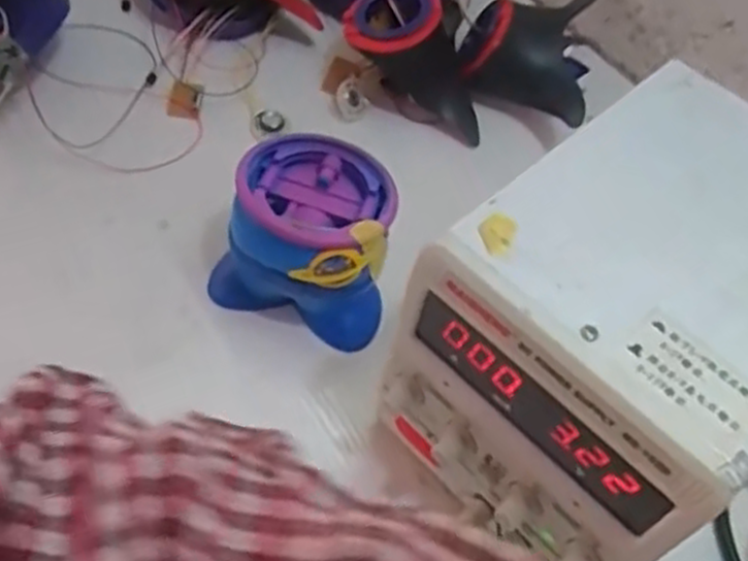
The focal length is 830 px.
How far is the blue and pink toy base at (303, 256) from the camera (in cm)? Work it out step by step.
Opposite edges: (368, 152), (320, 339)
Actual span ≈ 10.4 cm
Span in the image = √((368 − 320)² + (339 − 152)²) = 193 px
Distance = focal length × actual span ÷ span in the image = 830 × 10.4 ÷ 193 = 44.7 cm
